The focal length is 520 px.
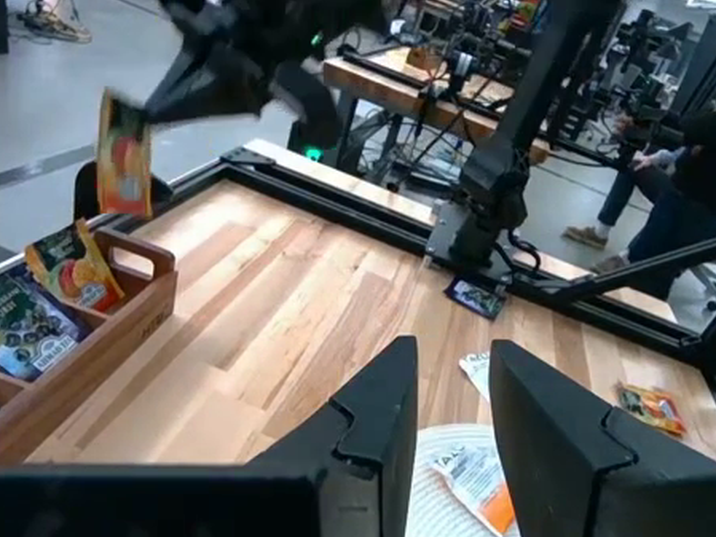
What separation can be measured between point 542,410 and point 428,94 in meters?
1.618

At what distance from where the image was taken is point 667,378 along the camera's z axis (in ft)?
2.062

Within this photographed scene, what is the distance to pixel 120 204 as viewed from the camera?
37.1 cm

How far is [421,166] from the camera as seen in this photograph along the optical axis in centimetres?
286.6

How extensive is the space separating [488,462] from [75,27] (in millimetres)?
4193

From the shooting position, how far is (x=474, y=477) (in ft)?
1.366

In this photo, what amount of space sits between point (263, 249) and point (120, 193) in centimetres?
26.6

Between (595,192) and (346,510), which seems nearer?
(346,510)

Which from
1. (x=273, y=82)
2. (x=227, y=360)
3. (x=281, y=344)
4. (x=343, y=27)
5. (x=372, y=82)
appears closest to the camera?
(x=273, y=82)

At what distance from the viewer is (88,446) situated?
0.363 meters

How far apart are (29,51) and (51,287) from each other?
11.645 feet

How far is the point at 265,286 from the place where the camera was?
56.8 centimetres

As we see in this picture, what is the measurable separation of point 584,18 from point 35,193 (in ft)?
6.954

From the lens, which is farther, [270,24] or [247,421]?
[247,421]

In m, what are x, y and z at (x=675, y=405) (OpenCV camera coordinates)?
(0.385, 0.167, 0.582)

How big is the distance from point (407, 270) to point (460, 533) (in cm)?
36.2

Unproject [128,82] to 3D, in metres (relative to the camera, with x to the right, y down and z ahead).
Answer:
(-1.365, -1.120, 3.275)

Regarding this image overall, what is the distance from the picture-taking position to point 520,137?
62.3 centimetres

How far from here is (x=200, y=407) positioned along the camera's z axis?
0.413m

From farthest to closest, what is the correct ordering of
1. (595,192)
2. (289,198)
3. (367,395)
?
(595,192) > (289,198) > (367,395)

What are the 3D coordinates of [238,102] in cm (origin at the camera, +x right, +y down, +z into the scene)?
(-8.8, -12.4, 40.0)

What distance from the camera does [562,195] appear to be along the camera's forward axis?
11.878ft
